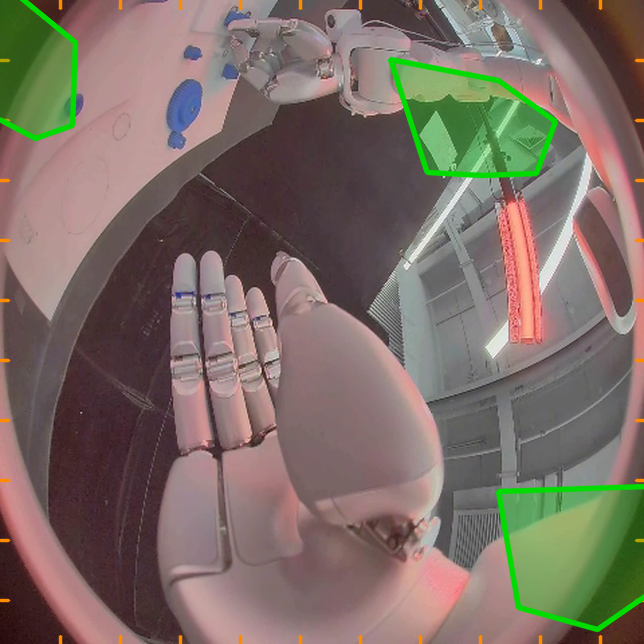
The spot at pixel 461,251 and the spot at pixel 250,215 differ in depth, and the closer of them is the spot at pixel 250,215.
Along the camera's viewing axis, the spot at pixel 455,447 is 1.64 meters out.
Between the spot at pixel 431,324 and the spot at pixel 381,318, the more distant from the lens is the spot at pixel 431,324.
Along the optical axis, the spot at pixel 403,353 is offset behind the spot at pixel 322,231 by 0.69 meters.
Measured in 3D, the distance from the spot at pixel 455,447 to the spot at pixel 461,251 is 2.02 meters.
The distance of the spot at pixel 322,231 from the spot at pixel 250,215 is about 0.40 meters.
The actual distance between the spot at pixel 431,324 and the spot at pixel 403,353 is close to 1.20 meters.
